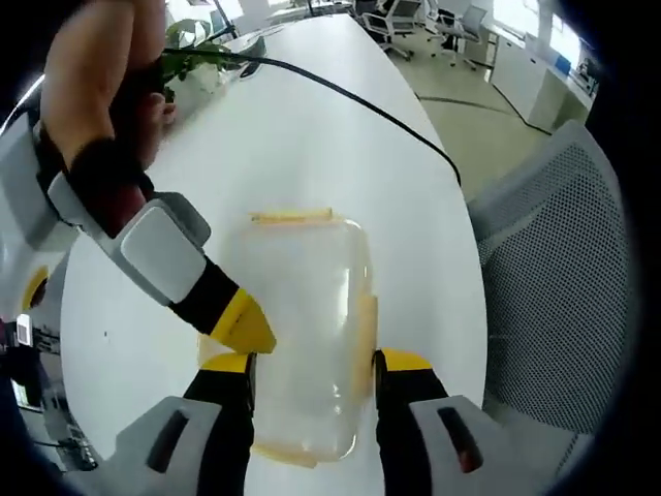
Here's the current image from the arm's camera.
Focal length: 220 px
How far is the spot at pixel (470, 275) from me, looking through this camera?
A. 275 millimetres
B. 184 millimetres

B.

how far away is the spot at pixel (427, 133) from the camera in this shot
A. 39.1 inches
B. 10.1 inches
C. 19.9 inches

B.

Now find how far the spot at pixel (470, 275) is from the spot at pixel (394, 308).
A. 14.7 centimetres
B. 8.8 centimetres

B.

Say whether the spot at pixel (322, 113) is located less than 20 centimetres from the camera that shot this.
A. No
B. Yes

A.

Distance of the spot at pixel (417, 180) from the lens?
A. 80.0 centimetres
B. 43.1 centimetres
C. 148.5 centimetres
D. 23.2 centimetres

D.

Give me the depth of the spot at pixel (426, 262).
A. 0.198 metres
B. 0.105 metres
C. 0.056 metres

A.

